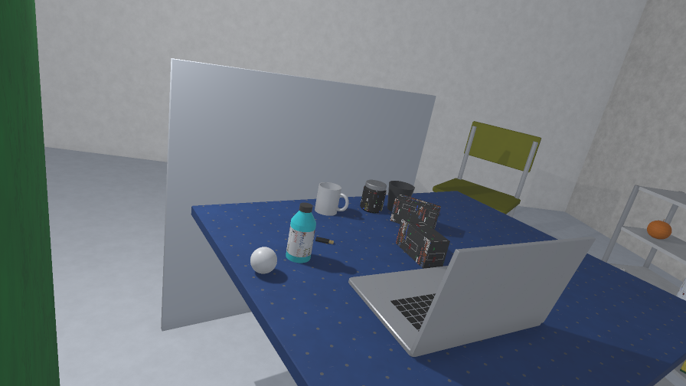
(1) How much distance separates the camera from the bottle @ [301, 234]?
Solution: Approximately 91.2cm.
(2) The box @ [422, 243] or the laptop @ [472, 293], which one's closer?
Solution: That would be the laptop.
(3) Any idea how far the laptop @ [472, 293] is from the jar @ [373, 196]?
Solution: About 65.3cm apart.
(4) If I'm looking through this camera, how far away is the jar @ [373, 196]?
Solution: It's about 129.9cm away.
